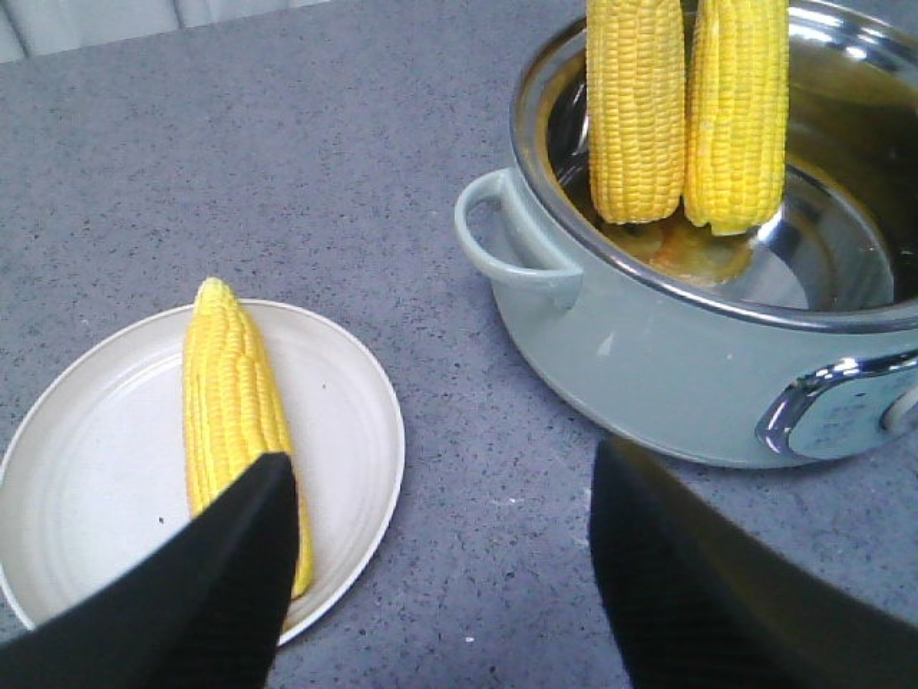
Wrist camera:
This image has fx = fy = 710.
Query: With respect to the gripper's fingertips, which is closer: the pot located at (760,352) or the white plate located at (93,462)?
Result: the pot
Query: State whether the corn located at (234,412) appears to the left or right of the gripper in the photo.
Result: left
Query: After the gripper moves 10 centimetres in its pointing direction, are the fingertips beyond the point level with the corn located at (234,412)? Return a boolean.
Result: false
